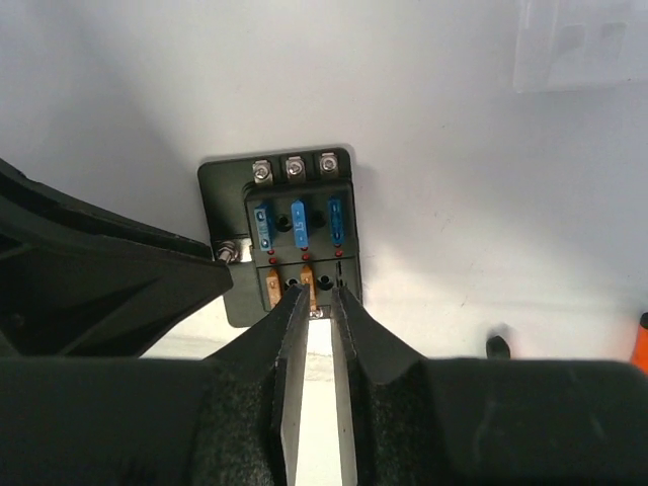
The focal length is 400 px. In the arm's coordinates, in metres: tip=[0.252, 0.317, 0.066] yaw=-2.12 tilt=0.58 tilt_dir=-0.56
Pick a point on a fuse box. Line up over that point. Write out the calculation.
Fuse box: at (294, 238)
Where the gripper would land: (314, 264)
Error right in the picture ~ -0.008 m
Error up in the picture ~ 0.013 m
Picture right, in the arm's axes = (cos(yaw), sin(yaw)) = (cos(-2.12), sin(-2.12)) = (-0.522, -0.853)
Picture up, in the arm's axes = (-sin(yaw), cos(yaw)) = (0.853, -0.522)
Move = error right * picture right + error up * picture up = -0.008 * (-0.522, -0.853) + 0.013 * (0.853, -0.522) = (0.015, 0.000) m
Target = tip + move = (0.252, 0.317) + (0.015, 0.000) = (0.267, 0.317) m
Distance to move = sqrt(0.015**2 + 0.000**2) = 0.015 m
Lined up before the move (within 0.02 m)? 0.015 < 0.02, so yes
